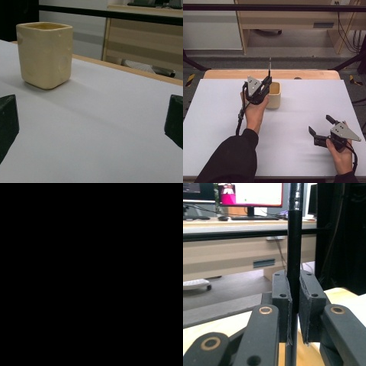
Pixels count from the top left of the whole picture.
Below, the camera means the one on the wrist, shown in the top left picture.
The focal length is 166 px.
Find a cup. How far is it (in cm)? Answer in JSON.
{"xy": [45, 53], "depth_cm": 27.3}
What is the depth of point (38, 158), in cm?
18.0
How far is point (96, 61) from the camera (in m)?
0.533
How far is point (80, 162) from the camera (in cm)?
17.9
